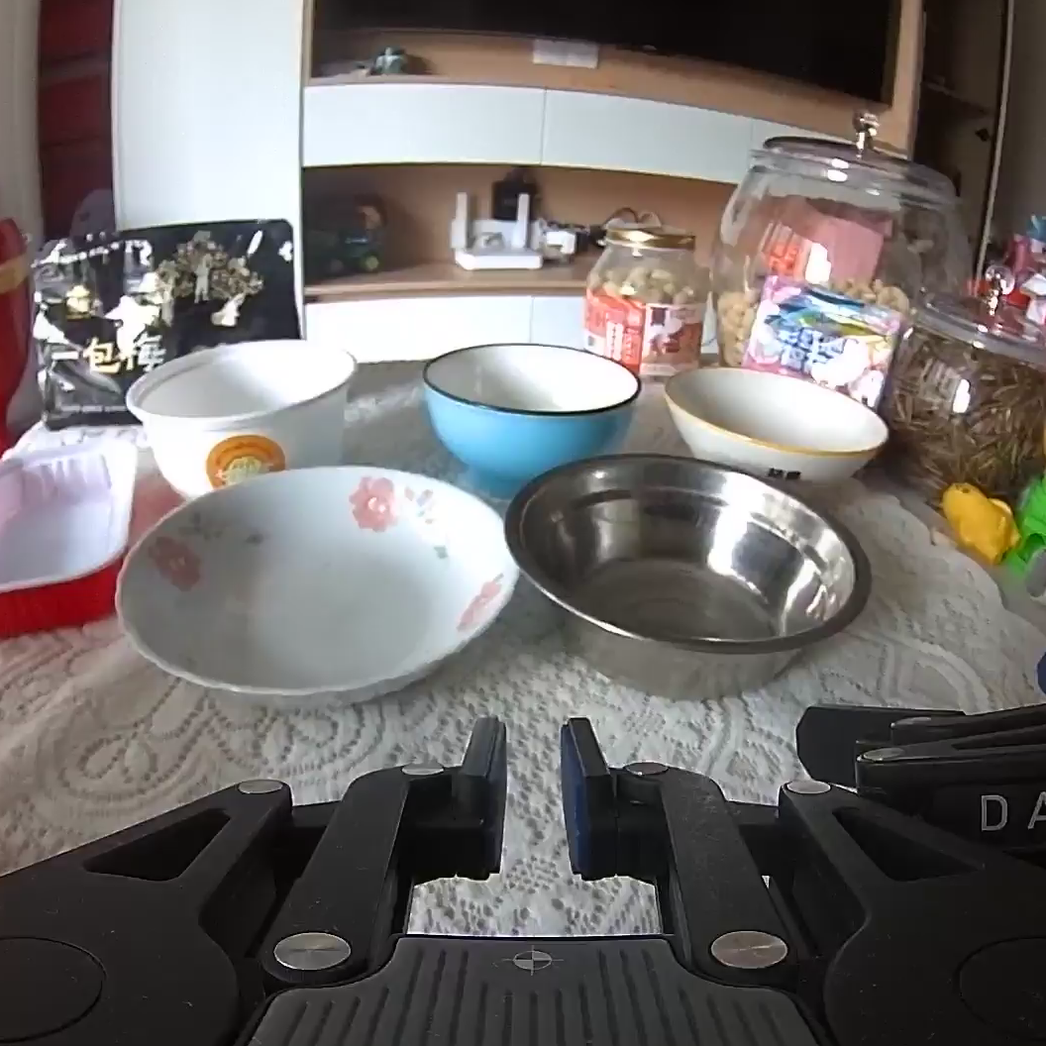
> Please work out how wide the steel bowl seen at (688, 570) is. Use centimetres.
Something like 15.7 cm.
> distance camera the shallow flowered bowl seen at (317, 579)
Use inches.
Close to 15.0 in.
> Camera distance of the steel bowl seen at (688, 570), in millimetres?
About 411 mm.
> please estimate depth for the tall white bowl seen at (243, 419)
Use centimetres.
I'd estimate 37.4 cm.
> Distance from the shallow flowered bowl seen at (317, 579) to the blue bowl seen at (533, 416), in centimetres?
It comes to 15.0 cm.
